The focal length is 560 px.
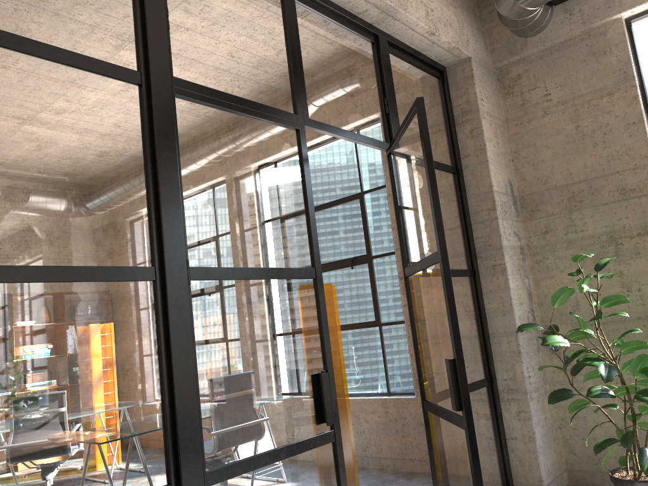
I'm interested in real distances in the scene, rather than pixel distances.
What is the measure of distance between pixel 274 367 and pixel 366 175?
322 centimetres

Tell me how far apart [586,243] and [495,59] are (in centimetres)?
158

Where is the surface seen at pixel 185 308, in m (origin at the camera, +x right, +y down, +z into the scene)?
(-0.51, 0.24, 2.07)

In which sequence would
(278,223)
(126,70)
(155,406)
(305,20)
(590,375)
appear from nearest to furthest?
(155,406)
(126,70)
(278,223)
(305,20)
(590,375)

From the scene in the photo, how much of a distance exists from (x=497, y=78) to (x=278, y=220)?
271 centimetres

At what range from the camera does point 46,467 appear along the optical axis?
5.39 ft

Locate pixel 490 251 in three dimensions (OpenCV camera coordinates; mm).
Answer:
(1176, 60, 3958)

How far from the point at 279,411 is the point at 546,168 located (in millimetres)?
2865

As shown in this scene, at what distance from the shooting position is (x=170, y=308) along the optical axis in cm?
202

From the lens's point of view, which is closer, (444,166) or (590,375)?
(590,375)

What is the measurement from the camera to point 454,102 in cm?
419

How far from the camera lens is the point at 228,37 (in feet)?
8.43

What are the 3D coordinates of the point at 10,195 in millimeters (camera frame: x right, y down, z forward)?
(-957, -144, 1713)

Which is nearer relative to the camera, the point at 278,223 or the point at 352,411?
the point at 278,223

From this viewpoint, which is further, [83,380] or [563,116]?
[563,116]

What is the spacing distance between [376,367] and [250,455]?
307 centimetres

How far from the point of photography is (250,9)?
8.93 feet

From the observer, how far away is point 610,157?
12.7ft

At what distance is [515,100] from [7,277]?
150 inches

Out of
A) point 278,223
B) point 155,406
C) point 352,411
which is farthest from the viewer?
point 352,411

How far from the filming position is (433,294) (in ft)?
9.13

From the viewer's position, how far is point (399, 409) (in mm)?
4903

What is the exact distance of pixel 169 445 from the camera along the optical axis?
1.94m
